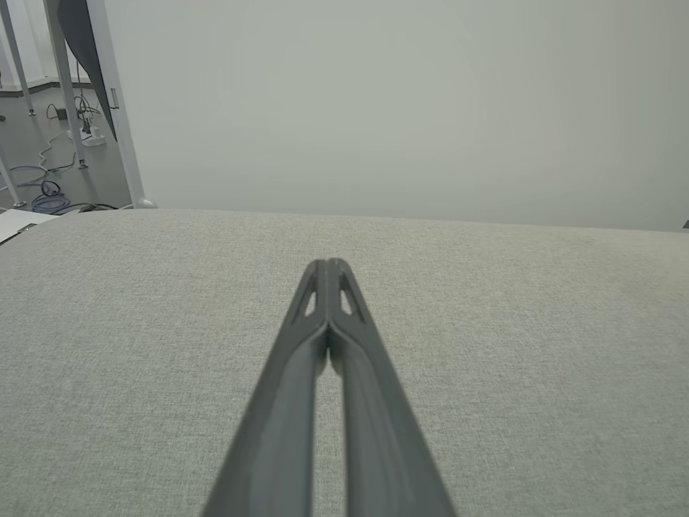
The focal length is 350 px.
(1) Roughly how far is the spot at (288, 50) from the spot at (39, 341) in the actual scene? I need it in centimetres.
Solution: 51.4
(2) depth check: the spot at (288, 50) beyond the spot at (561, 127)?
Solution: No.
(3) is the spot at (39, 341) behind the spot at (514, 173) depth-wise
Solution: No.
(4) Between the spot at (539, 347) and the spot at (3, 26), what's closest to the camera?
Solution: spot at (539, 347)
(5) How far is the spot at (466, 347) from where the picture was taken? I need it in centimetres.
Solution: 28.5
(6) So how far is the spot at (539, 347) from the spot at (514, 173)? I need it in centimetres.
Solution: 48.3
